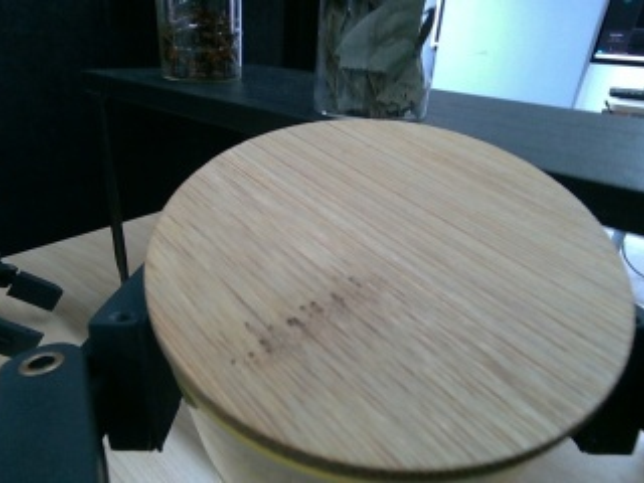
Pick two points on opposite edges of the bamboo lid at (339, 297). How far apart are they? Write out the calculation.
Actual size ≈ 7.5 cm
Opposite edges: (147, 297), (630, 297)
Apparent size = 630 - 147 = 483 px
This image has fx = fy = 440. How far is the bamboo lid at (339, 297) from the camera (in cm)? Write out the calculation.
Depth = focal length * actual size / apparent size = 440 * 7.5 / 483 = 6.8 cm
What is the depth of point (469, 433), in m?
0.052
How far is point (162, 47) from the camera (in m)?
0.335
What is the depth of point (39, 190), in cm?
119.2
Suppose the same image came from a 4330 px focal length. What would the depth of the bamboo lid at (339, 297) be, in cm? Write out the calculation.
Depth = focal length * actual size / apparent size = 4330 * 7.5 / 483 = 67.2 cm
